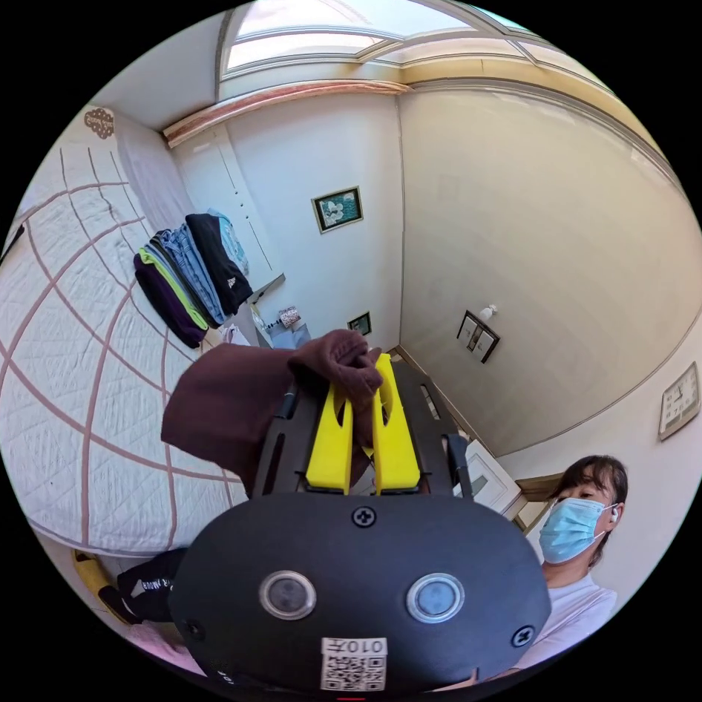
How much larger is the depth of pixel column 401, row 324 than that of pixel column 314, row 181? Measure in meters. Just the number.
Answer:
2.8
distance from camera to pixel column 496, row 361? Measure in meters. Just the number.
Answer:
2.7
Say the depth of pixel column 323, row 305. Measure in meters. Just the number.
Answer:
3.5
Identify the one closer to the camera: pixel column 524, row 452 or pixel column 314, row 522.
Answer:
pixel column 314, row 522
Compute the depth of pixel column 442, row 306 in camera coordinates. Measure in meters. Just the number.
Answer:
3.3
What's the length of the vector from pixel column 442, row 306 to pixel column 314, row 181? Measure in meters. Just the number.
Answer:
2.7
